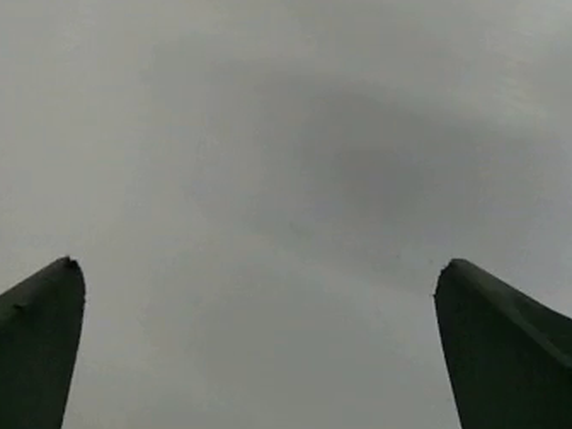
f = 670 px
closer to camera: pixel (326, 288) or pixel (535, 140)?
It's pixel (535, 140).

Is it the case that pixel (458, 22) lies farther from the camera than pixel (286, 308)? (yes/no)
No

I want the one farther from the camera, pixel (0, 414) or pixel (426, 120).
Farther: pixel (426, 120)

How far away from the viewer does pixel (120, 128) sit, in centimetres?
That's 43.0 cm.

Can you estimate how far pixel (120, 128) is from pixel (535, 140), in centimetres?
Just about 25.1 cm.

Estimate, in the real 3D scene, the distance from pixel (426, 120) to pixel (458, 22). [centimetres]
5.2 cm or so.

